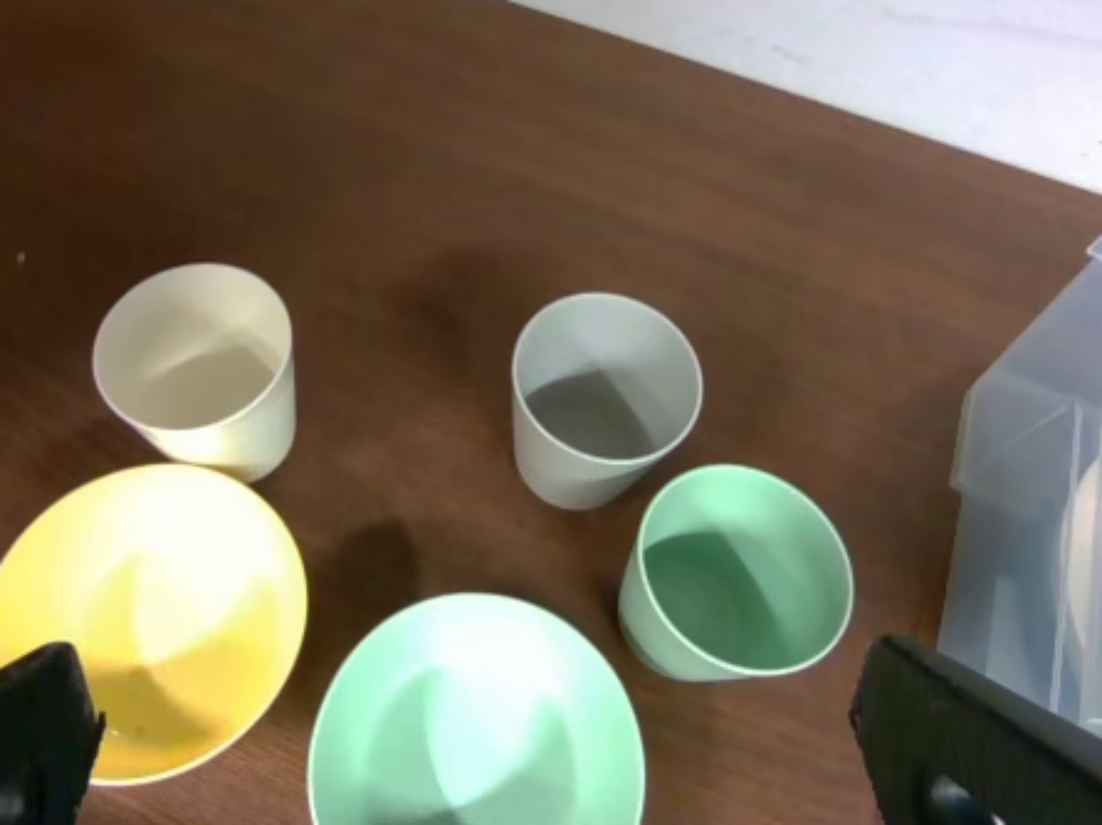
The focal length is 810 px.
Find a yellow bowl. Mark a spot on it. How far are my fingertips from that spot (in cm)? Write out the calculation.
Where the fingertips would meet: pixel (474, 684), depth ≈ 9.5 cm
Yellow bowl: pixel (149, 574), depth ≈ 35.3 cm
Ahead = object depth − fingertip depth = 35.3 − 9.5 = 25.8 cm
Right of the fingertips ≈ -14.6 cm
Down from the fingertips ≈ 4.3 cm
Total distance = √(ahead² + right² + down²) = √(25.8² + (-14.6)² + 4.3²) = 30.0 cm
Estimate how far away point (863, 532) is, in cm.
38.6
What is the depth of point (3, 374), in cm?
40.2
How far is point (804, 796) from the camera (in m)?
0.33
